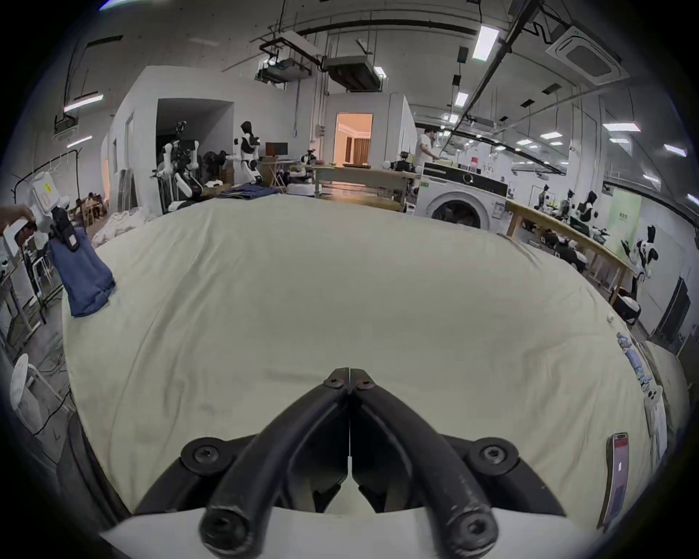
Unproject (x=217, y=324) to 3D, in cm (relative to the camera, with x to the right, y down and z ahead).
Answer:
(-17.2, 5.8, 23.1)

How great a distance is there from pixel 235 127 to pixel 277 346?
539.4cm

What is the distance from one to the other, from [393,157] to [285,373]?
20.711ft

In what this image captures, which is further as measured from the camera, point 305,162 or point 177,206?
point 305,162

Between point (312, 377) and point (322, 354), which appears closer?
point (312, 377)

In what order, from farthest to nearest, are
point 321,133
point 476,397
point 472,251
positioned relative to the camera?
point 321,133 > point 472,251 > point 476,397

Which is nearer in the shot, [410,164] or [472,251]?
[472,251]

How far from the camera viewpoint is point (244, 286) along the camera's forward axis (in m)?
0.30

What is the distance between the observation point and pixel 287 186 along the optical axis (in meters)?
3.67

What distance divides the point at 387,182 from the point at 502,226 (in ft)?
2.88

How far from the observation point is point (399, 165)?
2.36 meters

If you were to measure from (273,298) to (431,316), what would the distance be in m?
0.23

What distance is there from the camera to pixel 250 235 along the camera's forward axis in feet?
1.59

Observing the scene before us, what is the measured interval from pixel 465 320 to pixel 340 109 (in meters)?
6.91

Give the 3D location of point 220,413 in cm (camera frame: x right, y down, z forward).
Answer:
(-11.7, 12.2, 13.8)

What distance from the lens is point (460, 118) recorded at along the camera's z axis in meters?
5.47

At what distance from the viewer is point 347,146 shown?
5.81m

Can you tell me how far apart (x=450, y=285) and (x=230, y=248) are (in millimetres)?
472

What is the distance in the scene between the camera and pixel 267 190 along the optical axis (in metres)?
1.02

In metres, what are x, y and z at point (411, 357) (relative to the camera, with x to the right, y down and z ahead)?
(0.071, 0.089, 0.221)

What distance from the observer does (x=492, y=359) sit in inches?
8.44

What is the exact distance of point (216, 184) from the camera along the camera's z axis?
2.49 metres

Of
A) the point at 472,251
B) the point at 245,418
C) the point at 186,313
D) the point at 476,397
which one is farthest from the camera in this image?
the point at 472,251
